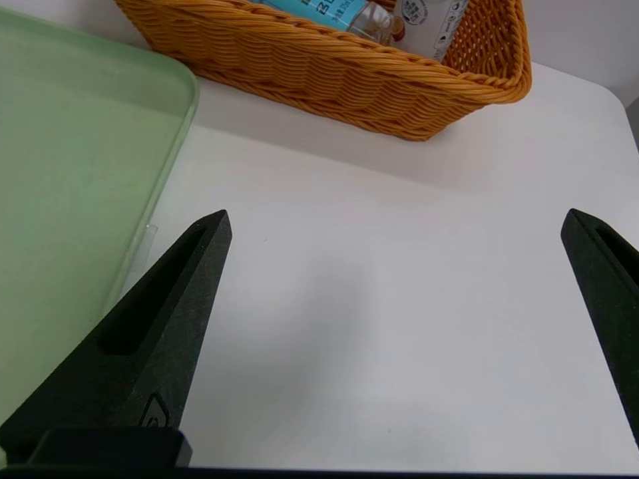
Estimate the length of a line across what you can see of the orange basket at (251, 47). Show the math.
True size ≈ 23.6 cm
Edges: (192, 70), (530, 70)
Size in the image = 530 - 192 = 338 px
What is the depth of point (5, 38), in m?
0.283
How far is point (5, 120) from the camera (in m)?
0.256
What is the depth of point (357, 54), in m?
0.247
